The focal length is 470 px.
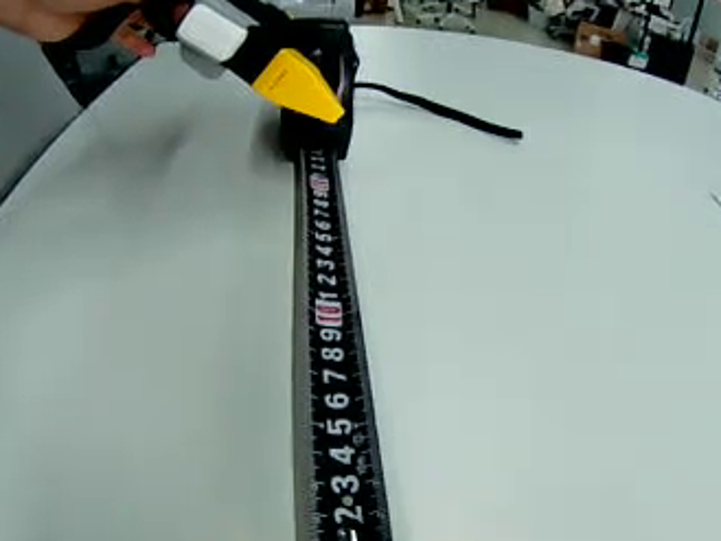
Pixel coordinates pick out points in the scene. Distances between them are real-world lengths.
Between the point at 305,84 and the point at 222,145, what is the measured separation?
0.352 ft

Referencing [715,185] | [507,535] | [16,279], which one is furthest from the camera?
[715,185]

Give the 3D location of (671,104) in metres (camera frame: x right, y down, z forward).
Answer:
(0.452, -0.267, 0.545)

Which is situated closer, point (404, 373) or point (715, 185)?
point (404, 373)

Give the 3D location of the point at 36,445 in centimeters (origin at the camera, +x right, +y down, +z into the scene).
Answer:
(-12.8, 6.3, 14.0)

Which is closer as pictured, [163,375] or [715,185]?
[163,375]

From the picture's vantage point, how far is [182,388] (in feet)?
0.541

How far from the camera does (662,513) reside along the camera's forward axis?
130 millimetres

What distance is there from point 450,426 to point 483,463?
19 mm

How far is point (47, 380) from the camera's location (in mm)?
163

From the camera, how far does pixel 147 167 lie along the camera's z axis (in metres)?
0.292

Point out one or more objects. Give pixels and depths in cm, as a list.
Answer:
- case (323,134): 27.7 cm
- numbered blade (334,329): 17.7 cm

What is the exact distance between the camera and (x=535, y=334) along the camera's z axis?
0.194 meters

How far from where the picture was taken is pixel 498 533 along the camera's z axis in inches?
5.05

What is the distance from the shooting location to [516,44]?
2.068 ft

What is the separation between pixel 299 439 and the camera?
0.489 feet

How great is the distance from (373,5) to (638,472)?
4871mm

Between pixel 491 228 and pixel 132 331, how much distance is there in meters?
0.190
